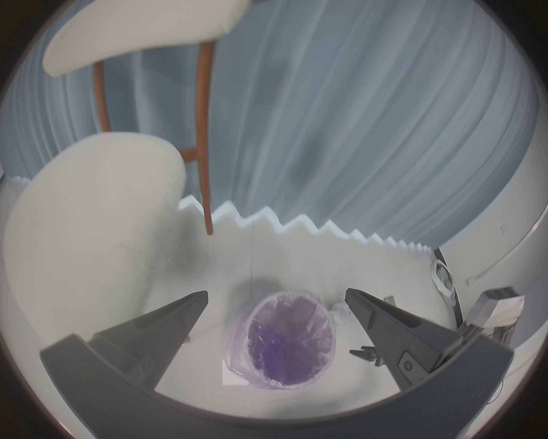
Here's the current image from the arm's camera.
**how far away is point (253, 130) from the camera in this shot**
16.3 inches

**is point (249, 146) more distant from the lens than point (184, 221)
Reply YES or NO.**
NO

**How far off is point (141, 195) from whoever took this picture?**
5.5 inches

**camera distance: point (351, 319) less than point (346, 322)? Reply YES or NO.**
NO

**How far would I have to move to get from point (141, 195) to point (249, 146) in a straight line?**
15.6 inches

**point (354, 172) further than 40 inches from cam
Reply YES or NO.**
NO

